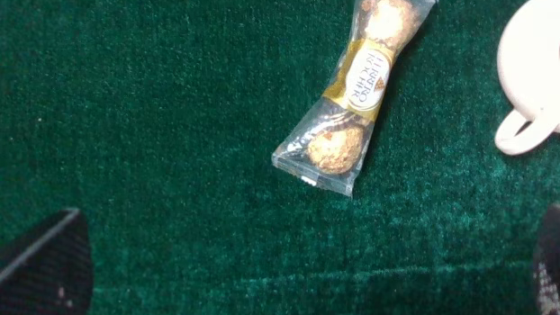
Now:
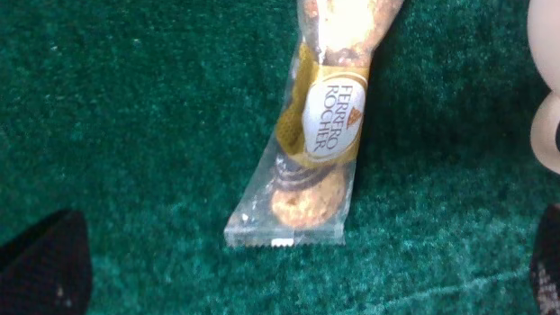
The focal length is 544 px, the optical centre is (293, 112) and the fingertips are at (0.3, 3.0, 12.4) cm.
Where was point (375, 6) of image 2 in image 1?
[404, 17]
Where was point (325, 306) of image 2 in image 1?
[323, 263]
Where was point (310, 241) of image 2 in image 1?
[327, 188]
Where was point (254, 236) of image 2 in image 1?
[290, 167]
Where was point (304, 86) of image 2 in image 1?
[353, 53]
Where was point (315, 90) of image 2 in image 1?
[360, 53]
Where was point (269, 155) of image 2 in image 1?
[316, 105]
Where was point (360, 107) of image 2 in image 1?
[384, 80]
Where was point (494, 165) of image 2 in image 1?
[468, 167]
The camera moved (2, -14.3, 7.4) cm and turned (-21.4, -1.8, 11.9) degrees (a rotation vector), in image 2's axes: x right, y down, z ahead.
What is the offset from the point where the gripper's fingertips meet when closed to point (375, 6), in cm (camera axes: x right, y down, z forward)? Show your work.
Same point in image 1: (404, 17)
Lens distortion: small
Corrected for the turn = (404, 17) rotated by (21.4, 1.8, -11.9) degrees = (392, -247)
Disparity in y = -247 − 6 = -253 px
Pixels from centre = -247 − 112 = -359 px
Depth = (focal length × move down − pixels from centre × move ahead) ÷ disparity = (544 × (-14.3) − (-359) × 7.4) ÷ (-253) = (-7779.2 − (-2656.6)) ÷ (-253) = -5122.6 ÷ (-253) = 20.2 cm
Right of the camera = (x − centre x) × depth ÷ focal length = (375 − 293) × 20.2 ÷ 544 = 3.0 cm
Down from the camera = (y − centre y) × depth ÷ focal length = (6 − 112) × 20.2 ÷ 544 = -3.9 cm
From the fingertips = (right, down, depth) − fingertips = (3.0, -3.9, 20.2) − (0.3, 3.0, 12.4) = (2.7, -6.9, 7.8) cm
If I closed now, would that point be between the fingertips? no
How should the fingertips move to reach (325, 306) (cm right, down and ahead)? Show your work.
Same point in image 1: (323, 263)
Lens distortion: small
Corrected for the turn = (323, 263) rotated by (21.4, 1.8, -11.9) degrees = (348, 47)
Disparity in y = 47 − 306 = -259 px
Pixels from centre = 47 − 112 = -65 px
Depth = (focal length × move down − pixels from centre × move ahead) ÷ disparity = (544 × (-14.3) − (-65) × 7.4) ÷ (-259) = (-7779.2 − (-481)) ÷ (-259) = -7298.2 ÷ (-259) = 28.2 cm
Right of the camera = (x − centre x) × depth ÷ focal length = (325 − 293) × 28.2 ÷ 544 = 1.7 cm
Down from the camera = (y − centre y) × depth ÷ focal length = (306 − 112) × 28.2 ÷ 544 = 10.1 cm
From the fingertips = (right, down, depth) − fingertips = (1.7, 10.1, 28.2) − (0.3, 3.0, 12.4) = (1.4, 7.1, 15.8) cm
If I closed now, would that point be between the fingertips? no
